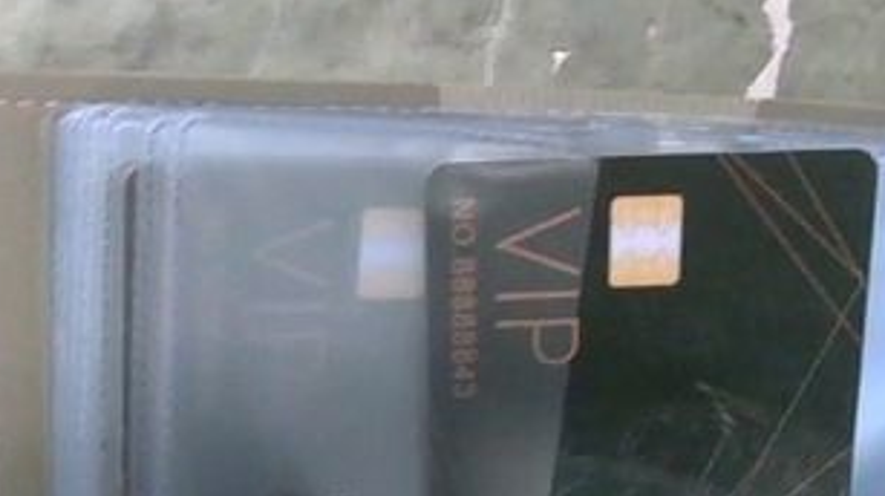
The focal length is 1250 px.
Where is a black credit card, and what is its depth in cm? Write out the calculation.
Location: (647, 289)
Endpoints: (435, 457), (850, 447)
Size in the image = sqrt((850 - 435)**2 + (457 - 447)**2) = 415 px
Actual size ~ 5.4 cm
Depth = focal length * actual size / size in the image = 1250 * 5.4 / 415 = 16.3 cm
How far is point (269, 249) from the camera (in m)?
0.152
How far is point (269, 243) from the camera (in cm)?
15.2
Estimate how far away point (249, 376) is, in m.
0.156
